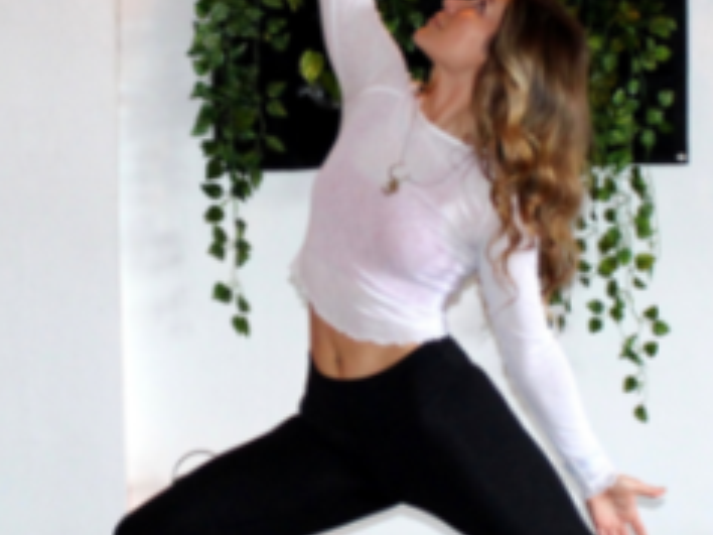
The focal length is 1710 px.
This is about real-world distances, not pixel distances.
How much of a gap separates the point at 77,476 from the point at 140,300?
1.39 feet

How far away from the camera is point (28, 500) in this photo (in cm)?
388

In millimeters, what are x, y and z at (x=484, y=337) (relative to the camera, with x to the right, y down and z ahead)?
(296, 160, 3942)

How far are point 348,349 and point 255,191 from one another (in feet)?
4.65

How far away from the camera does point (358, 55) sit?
2536 millimetres

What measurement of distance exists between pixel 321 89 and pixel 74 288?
2.33 ft

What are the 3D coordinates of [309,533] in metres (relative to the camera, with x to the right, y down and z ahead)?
(-0.07, 0.40, 2.61)

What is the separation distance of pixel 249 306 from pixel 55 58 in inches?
27.5

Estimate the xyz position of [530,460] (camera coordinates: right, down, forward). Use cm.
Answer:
(25, 28, 247)

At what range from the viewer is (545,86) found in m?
2.40

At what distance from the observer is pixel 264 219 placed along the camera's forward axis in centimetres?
393

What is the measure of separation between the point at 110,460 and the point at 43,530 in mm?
218

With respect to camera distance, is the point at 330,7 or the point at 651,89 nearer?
the point at 330,7

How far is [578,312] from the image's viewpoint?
154 inches

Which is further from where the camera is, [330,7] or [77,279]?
[77,279]

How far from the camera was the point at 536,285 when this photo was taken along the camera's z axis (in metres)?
2.50

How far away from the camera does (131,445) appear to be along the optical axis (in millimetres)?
3986

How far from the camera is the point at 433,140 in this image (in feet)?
7.92

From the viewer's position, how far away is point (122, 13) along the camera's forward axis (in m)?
3.92

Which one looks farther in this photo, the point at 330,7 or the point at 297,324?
the point at 297,324

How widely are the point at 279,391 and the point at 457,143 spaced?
1.66m
